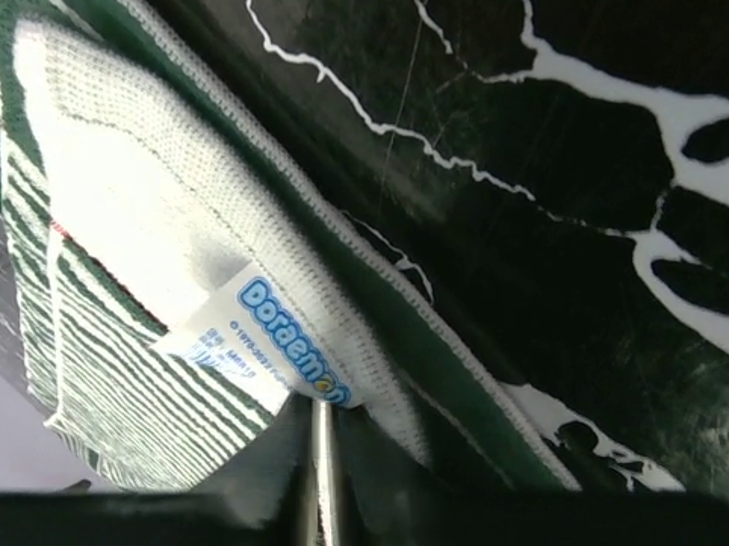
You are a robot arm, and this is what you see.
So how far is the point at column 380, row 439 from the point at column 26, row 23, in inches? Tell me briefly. Approximately 4.0 in.
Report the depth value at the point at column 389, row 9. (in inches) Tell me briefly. About 2.9 in from the camera.
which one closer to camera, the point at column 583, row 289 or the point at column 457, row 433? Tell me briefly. Going with the point at column 583, row 289.
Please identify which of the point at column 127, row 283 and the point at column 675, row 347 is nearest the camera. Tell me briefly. The point at column 675, row 347 is in front.
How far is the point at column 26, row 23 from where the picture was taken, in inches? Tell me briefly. I'd estimate 4.4 in.
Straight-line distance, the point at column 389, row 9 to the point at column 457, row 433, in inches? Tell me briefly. Roughly 3.2 in.
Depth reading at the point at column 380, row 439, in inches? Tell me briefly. 3.9 in from the camera.
